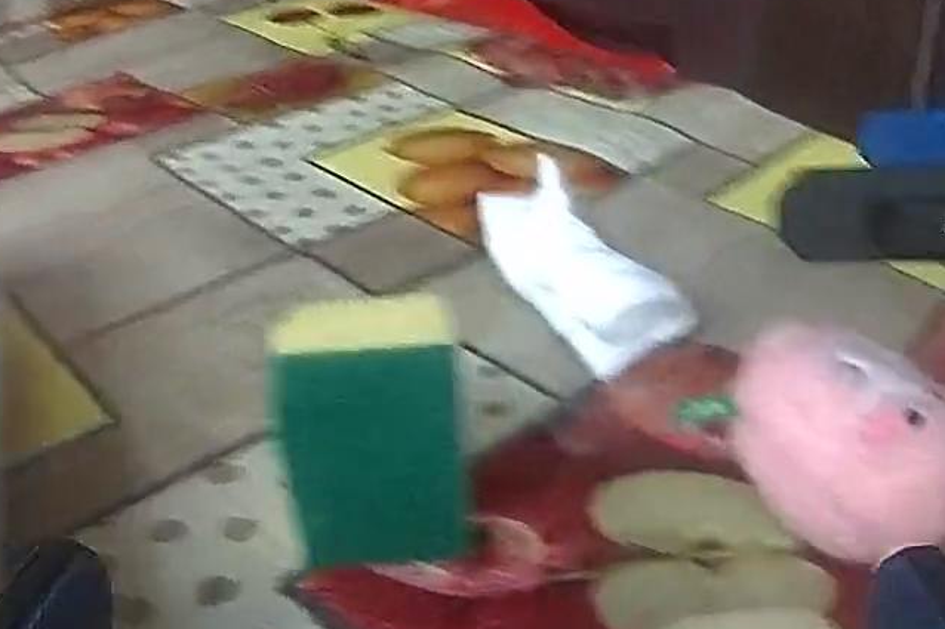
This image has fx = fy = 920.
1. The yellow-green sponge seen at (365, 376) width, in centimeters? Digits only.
3.9
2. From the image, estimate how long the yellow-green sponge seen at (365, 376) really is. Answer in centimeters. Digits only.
6.2
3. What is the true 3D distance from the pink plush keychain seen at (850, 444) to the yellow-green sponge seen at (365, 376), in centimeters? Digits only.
11.4
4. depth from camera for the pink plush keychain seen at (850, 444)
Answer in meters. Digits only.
0.204
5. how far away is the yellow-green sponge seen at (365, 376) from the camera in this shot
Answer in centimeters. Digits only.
19.0
